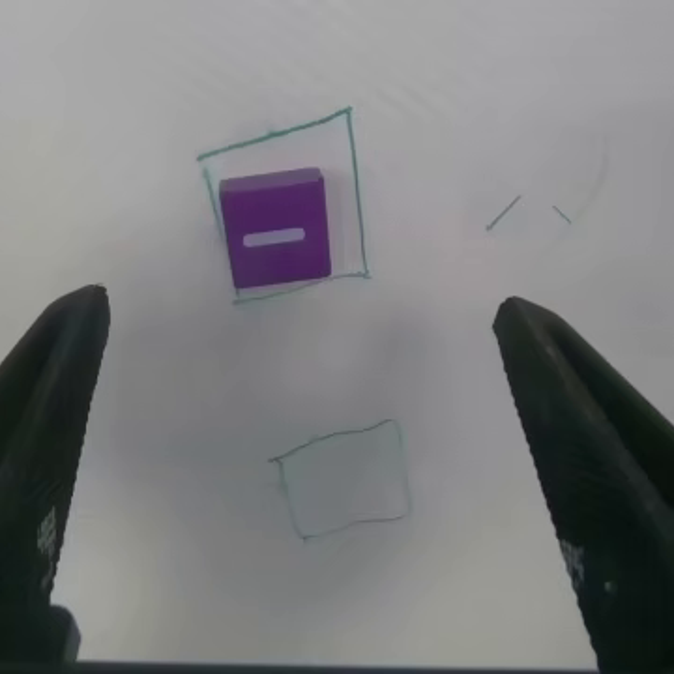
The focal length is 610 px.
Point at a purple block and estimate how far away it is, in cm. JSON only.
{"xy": [272, 205], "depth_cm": 17.1}
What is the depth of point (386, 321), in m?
0.207
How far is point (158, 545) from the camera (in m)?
0.253
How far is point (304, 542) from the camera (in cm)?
25.5
